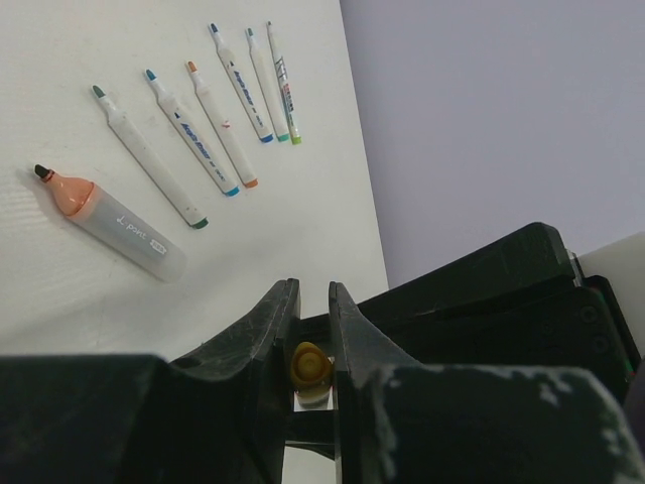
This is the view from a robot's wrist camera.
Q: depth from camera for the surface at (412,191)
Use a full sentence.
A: The depth of the surface at (412,191) is 74.0 cm.
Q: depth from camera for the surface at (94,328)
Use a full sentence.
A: The depth of the surface at (94,328) is 21.3 cm.
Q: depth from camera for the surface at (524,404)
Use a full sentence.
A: The depth of the surface at (524,404) is 3.2 cm.
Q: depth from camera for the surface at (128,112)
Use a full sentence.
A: The depth of the surface at (128,112) is 24.8 cm.
